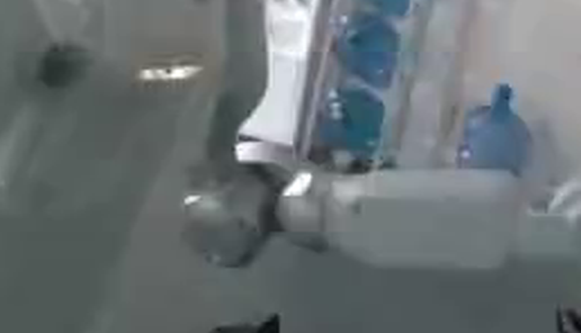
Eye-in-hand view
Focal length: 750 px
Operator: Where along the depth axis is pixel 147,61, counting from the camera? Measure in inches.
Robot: 15 inches.
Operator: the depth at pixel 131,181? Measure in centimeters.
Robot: 42 centimeters.
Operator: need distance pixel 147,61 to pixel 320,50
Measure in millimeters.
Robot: 1474 millimeters.
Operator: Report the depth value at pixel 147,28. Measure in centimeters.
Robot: 37 centimeters.
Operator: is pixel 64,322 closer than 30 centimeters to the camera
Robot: Nope.
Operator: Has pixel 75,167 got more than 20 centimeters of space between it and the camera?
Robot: Yep.
